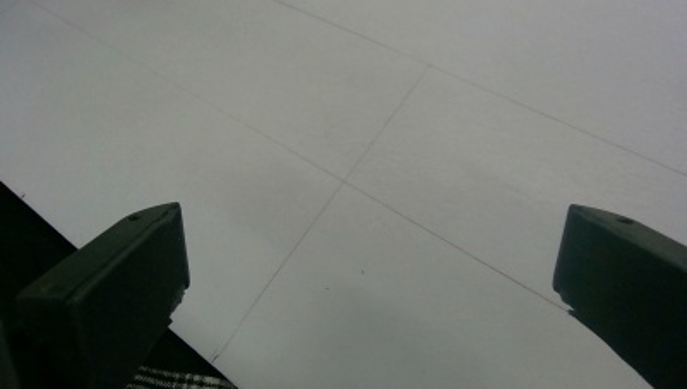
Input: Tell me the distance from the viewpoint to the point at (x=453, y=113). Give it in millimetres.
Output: 214 mm, roughly.
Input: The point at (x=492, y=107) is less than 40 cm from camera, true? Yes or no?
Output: yes
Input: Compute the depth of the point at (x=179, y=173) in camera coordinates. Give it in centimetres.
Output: Around 21 cm.
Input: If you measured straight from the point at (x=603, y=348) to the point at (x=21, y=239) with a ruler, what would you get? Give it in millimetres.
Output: 300 mm or so.
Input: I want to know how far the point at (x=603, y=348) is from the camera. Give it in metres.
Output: Its depth is about 0.16 m.
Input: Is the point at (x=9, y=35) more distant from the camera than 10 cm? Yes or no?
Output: yes
